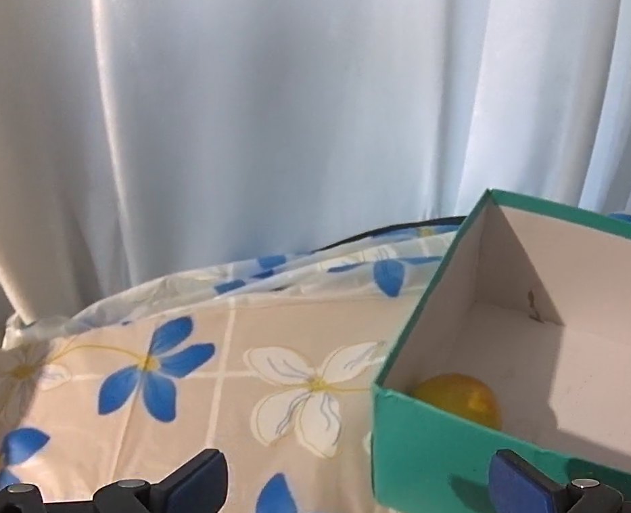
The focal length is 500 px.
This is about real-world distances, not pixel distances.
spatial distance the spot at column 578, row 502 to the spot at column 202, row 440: 11 inches
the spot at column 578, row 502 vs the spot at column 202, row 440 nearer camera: the spot at column 578, row 502
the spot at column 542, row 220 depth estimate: 14 inches
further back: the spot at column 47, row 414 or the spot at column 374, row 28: the spot at column 374, row 28
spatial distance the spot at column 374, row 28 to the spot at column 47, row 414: 17 inches
